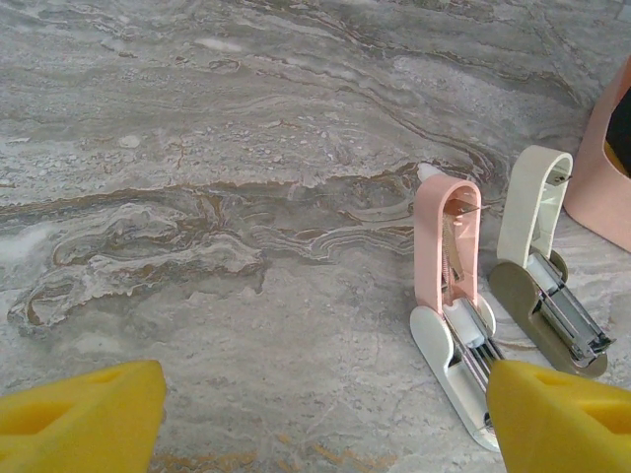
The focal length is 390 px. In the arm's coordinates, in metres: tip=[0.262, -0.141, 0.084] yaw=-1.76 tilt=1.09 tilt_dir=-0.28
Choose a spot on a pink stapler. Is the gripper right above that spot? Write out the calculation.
Pink stapler: pixel (452, 322)
Going straight down, the gripper lands at: (293, 434)
Error right in the image ≈ 0.063 m
Error up in the image ≈ 0.042 m
Image right, in the arm's axes = (cos(yaw), sin(yaw)) = (cos(-1.76), sin(-1.76)) = (-0.188, -0.982)
Image up, in the arm's axes = (-sin(yaw), cos(yaw)) = (0.982, -0.188)
Move = error right × image right + error up × image up = 0.063 × (-0.188, -0.982) + 0.042 × (0.982, -0.188) = (0.029, -0.070) m
Target = tip + move = (0.262, -0.141) + (0.029, -0.070) = (0.291, -0.211) m
Distance to move = √(0.029² + (-0.070)²) = 0.076 m
Lined up (within 0.02 m)? 0.076 ≥ 0.02, so no
